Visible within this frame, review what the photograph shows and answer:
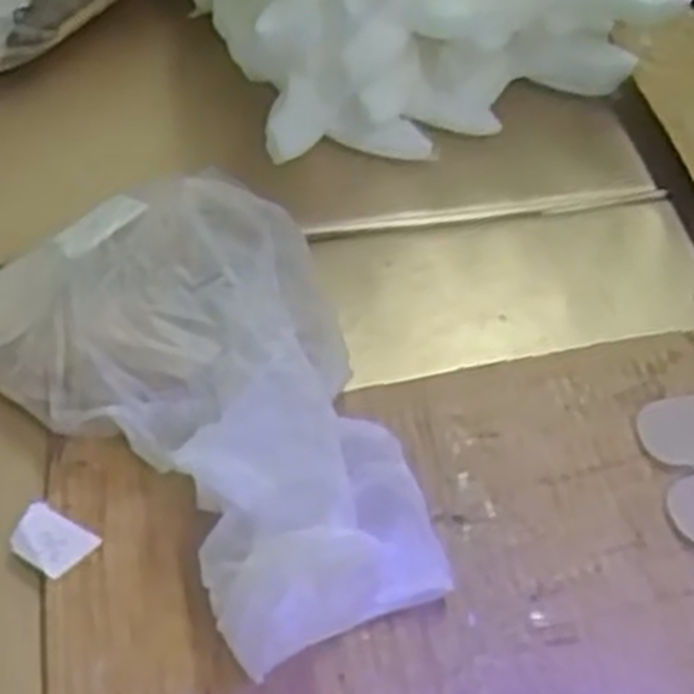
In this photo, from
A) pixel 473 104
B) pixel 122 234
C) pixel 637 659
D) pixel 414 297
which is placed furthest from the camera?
pixel 473 104

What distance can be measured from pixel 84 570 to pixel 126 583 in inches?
0.66

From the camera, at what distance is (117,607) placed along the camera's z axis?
402 millimetres

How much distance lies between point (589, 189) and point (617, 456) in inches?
6.48

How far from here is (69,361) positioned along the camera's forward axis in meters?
0.433

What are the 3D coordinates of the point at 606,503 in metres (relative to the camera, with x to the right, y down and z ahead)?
(0.103, 0.061, 0.438)

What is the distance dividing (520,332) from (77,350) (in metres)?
0.195

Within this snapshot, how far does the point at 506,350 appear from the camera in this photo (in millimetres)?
481

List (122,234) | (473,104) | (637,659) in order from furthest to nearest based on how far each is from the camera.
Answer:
(473,104) → (122,234) → (637,659)

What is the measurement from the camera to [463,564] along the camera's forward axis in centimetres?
41.9

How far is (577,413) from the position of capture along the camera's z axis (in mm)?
460

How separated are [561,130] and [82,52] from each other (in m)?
0.272

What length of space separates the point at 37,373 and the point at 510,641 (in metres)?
0.209

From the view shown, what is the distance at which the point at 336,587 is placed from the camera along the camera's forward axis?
34.5 centimetres

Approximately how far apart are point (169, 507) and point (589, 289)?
219 millimetres

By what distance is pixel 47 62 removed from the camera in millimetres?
589

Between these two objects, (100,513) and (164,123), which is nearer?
(100,513)

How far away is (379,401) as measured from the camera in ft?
1.496

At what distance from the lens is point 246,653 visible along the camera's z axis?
14.46 inches

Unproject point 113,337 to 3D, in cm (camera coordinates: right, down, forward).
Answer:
(-9.2, -0.4, 42.9)

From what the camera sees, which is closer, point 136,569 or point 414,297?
point 136,569

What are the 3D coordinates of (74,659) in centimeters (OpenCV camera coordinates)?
(-9.4, 10.7, 38.9)

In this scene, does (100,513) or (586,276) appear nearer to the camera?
(100,513)
